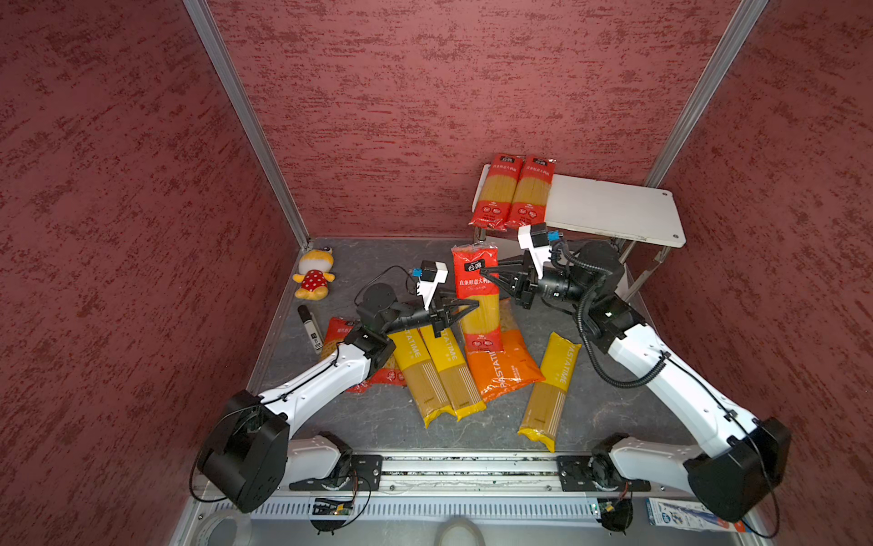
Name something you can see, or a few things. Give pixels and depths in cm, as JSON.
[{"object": "white two-tier metal shelf", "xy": [619, 213], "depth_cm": 132.7}, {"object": "red macaroni bag", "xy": [390, 374], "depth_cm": 87.0}, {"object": "blue white box", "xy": [662, 513], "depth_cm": 70.1}, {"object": "aluminium base rail", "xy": [429, 487], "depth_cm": 74.2}, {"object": "yellow plush toy red dress", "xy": [314, 275], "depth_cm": 104.4}, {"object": "orange macaroni bag", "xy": [513, 366], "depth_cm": 88.3}]
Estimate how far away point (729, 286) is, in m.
0.786
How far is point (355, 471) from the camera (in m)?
0.752
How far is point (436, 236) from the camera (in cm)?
126.4
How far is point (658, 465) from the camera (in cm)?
53.8
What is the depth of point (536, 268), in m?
0.563
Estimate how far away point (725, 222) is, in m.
0.796
